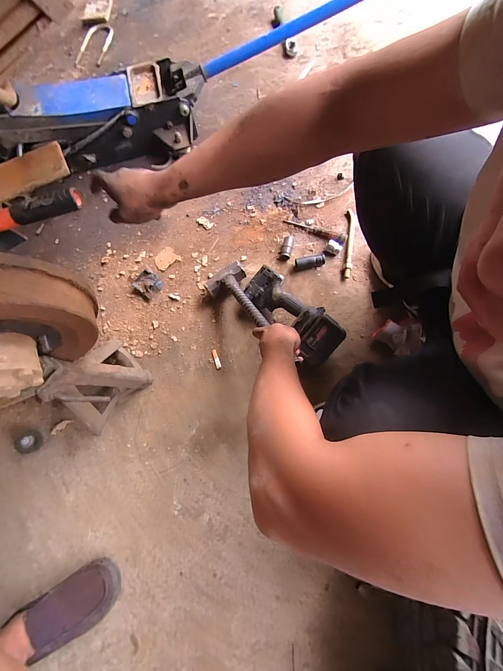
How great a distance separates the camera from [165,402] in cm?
69.7

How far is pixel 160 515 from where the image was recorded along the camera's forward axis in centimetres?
62.4

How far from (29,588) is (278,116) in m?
0.974

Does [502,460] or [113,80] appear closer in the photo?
[502,460]

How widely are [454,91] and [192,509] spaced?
0.783 meters

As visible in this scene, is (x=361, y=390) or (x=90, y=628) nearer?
(x=361, y=390)

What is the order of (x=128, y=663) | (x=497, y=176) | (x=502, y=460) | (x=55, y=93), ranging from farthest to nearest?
(x=55, y=93)
(x=128, y=663)
(x=497, y=176)
(x=502, y=460)

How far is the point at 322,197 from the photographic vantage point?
81.5 centimetres

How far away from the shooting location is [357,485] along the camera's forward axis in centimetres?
19.0

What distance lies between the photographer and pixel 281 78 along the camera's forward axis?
958 mm

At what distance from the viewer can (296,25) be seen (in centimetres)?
73.5

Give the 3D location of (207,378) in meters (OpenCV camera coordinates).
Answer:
(-0.113, 0.110, 0.707)

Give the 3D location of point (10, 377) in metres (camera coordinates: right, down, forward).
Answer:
(-0.348, 0.061, 0.398)

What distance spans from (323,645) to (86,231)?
1.174 m

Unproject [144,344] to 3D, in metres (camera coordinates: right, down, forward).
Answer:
(-0.289, 0.023, 0.744)

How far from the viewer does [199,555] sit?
60.0 cm

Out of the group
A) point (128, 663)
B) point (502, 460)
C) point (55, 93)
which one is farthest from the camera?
point (55, 93)

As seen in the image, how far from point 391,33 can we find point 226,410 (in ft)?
4.662

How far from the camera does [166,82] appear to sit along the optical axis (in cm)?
81.7

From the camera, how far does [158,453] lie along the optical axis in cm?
66.6

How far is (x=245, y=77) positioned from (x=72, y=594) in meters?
1.506

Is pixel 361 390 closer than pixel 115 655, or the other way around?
pixel 361 390

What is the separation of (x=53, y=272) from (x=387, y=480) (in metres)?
0.477
